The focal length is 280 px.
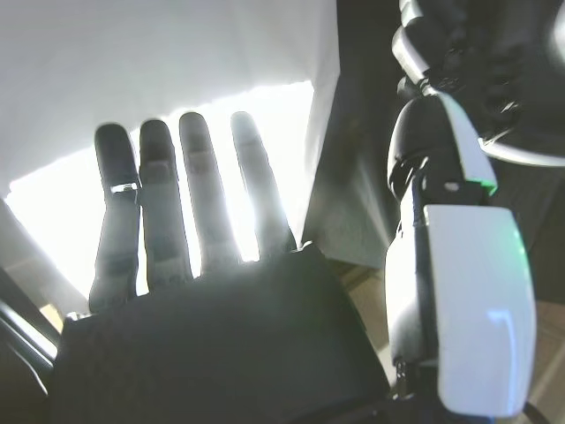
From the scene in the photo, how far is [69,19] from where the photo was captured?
0.26 meters

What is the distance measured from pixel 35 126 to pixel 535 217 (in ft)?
2.60

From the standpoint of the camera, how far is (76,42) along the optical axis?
27.3cm

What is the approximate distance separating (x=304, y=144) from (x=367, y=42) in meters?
0.22

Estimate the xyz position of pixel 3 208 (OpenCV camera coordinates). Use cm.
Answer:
(-31.6, -2.1, 29.7)

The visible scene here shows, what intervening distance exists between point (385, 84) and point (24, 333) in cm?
69.9

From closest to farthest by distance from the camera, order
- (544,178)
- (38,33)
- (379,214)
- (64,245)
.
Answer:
(38,33), (64,245), (544,178), (379,214)

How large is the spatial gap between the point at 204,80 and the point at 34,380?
412 millimetres

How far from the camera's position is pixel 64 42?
0.881 feet

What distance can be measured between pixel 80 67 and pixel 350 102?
0.45m

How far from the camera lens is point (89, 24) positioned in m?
0.27

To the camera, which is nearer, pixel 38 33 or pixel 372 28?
pixel 38 33

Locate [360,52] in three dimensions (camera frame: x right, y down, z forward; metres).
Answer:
(0.142, -0.324, 0.509)

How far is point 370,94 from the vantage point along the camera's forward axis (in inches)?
22.32

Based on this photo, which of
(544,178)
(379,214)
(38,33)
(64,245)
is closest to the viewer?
(38,33)

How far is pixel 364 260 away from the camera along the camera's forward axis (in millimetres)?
779

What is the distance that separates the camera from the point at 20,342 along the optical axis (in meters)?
0.29

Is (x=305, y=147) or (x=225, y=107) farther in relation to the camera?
(x=305, y=147)

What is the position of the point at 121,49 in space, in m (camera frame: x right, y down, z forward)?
(-0.179, -0.197, 0.297)

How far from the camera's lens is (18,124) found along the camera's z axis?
0.28 meters

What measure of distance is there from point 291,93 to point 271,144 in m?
0.09

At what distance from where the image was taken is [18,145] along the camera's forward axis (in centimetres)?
28.5
